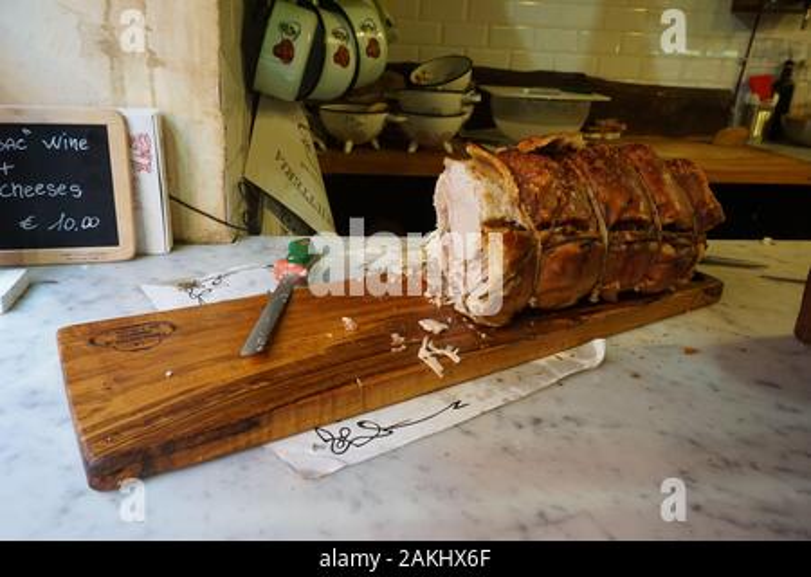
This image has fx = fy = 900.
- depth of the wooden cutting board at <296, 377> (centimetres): 96.9
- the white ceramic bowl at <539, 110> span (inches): 10.8
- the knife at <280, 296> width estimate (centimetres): 2.2
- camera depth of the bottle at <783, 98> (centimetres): 264.9
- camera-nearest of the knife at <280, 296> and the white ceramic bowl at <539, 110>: knife
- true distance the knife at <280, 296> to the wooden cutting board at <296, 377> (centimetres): 19.3
